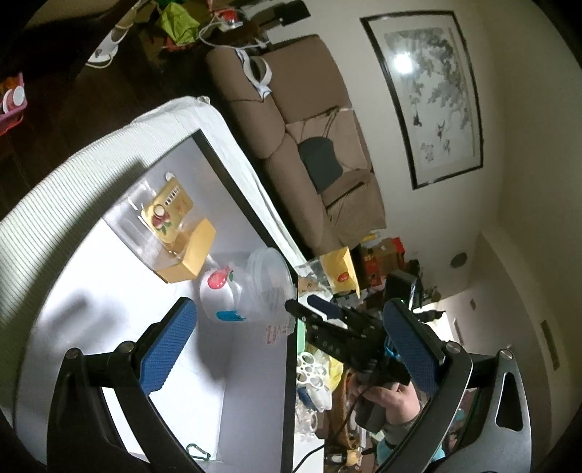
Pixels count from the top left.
Prompt: Could you tell me how far apart the spot at pixel <278, 405> and the spot at pixel <211, 140> really are (inches)? Format: JSON
Response: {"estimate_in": 19.5}

Prompt: Find a yellow box. Give the pixel, then the depth in inches. Format: JSON
Response: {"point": [193, 251], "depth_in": 9.3}

